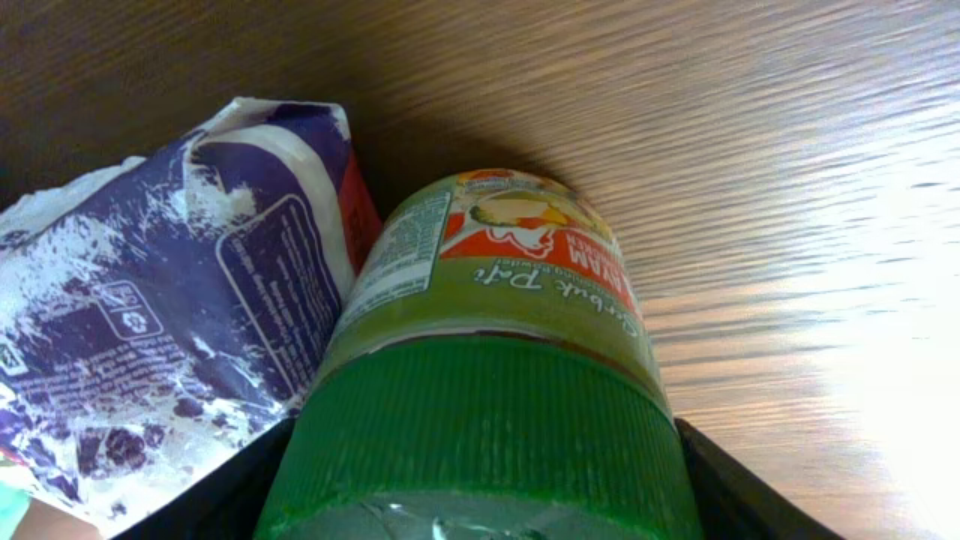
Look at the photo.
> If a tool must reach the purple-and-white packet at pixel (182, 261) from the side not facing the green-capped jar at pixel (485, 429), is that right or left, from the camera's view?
Left.
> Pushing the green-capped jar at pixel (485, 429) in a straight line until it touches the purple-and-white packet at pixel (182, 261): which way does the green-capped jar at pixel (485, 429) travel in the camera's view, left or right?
Left.
